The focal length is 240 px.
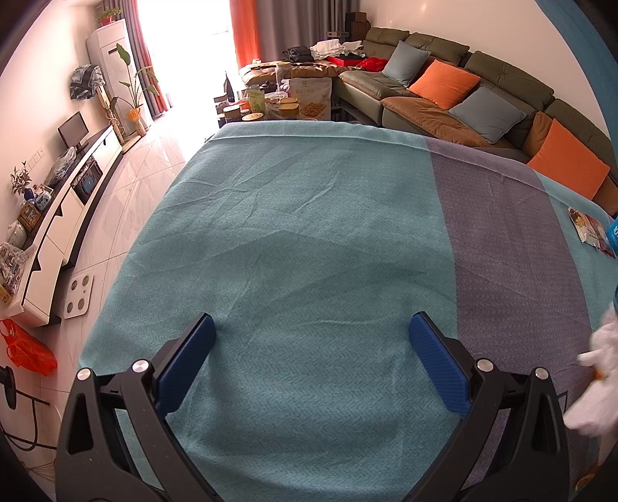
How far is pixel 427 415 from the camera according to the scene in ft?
0.24

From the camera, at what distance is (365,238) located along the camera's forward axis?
0.12 m

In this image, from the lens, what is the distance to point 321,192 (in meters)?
0.14

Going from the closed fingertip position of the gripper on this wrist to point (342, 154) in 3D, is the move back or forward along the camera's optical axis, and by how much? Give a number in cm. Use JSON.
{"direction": "forward", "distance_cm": 3.7}

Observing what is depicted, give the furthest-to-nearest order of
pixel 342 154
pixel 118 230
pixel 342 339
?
pixel 118 230
pixel 342 154
pixel 342 339

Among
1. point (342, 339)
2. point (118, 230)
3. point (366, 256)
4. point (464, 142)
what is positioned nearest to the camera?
point (342, 339)

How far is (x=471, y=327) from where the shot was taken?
3.68 inches

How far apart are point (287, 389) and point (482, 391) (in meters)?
0.07

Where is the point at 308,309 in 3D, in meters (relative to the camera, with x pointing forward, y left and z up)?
(0.103, 0.001, -0.026)

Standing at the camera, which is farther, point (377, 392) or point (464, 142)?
point (464, 142)

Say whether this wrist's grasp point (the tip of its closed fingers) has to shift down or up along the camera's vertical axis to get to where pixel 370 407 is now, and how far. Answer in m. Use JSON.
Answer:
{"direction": "down", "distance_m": 0.028}

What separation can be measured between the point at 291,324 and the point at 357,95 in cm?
186.6

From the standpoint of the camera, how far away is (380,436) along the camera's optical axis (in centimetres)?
6.8

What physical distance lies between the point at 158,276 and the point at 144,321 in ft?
0.09

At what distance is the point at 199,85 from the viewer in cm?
249.2

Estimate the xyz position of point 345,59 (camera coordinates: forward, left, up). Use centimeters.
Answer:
(176.7, -33.3, 185.6)

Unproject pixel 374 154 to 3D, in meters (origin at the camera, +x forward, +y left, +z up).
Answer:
(0.168, -0.048, 0.073)

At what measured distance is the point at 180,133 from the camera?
1912 mm

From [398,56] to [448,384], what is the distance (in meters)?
2.19

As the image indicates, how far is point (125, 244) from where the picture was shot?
1.11 metres

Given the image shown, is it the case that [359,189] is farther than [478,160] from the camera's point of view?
No

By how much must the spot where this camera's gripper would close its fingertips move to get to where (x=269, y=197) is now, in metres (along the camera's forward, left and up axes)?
(0.012, 0.026, 0.067)

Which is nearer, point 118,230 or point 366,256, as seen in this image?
point 366,256

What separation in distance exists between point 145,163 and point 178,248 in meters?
2.20

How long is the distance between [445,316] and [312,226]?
8.4cm

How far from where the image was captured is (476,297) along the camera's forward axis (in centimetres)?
10.2

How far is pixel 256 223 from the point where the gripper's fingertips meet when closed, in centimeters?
5.7
